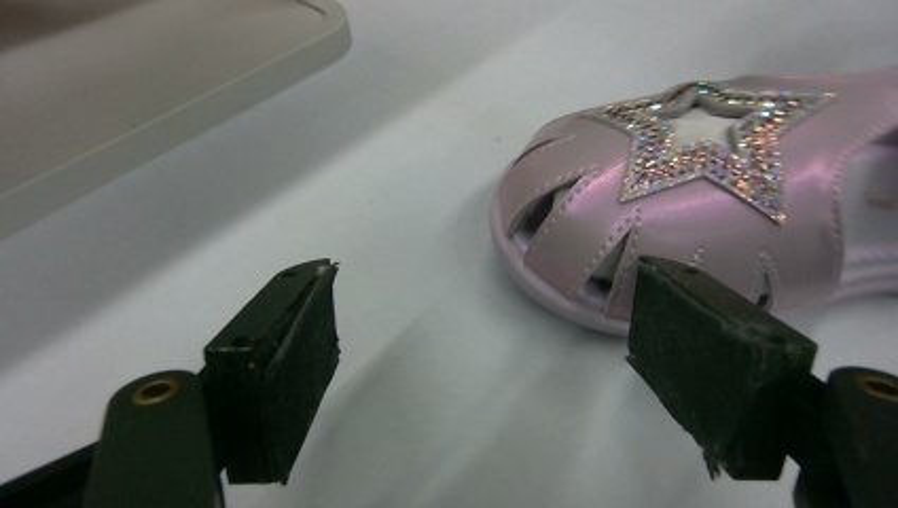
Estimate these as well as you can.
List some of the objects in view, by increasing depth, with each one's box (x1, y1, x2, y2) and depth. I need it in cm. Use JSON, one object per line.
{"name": "pink shoe", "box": [491, 68, 898, 334], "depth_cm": 10.0}
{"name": "gray plastic tray", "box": [0, 0, 349, 237], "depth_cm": 17.7}

